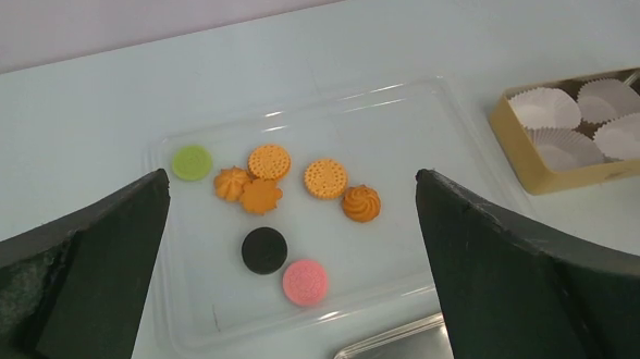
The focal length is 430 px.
Q1. Counting the pink cookie at pixel <305, 281> and the green cookie at pixel <192, 162>, how many lie further left in the image than the green cookie at pixel <192, 162>: none or one?
A1. None.

Q2. On which side of the green cookie at pixel <192, 162>, left or right as the camera sees it, should a brace go so it doesn't tip when the gripper pushes it sideways?
A2. Left.

